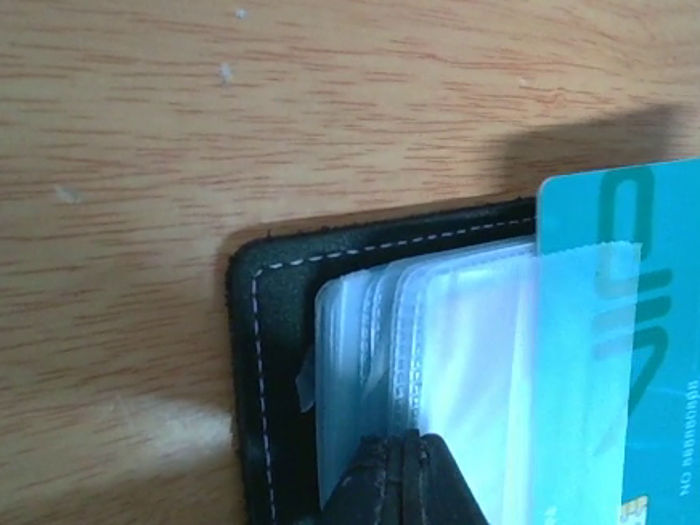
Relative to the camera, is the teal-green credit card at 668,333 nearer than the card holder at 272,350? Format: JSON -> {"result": false}
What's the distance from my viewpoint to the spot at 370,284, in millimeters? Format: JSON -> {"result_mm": 90}
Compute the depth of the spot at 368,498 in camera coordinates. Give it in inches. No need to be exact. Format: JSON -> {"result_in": 3}
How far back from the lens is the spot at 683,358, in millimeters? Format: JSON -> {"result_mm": 121}
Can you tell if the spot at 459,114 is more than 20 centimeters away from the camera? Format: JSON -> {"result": false}
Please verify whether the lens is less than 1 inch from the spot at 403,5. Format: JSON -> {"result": false}
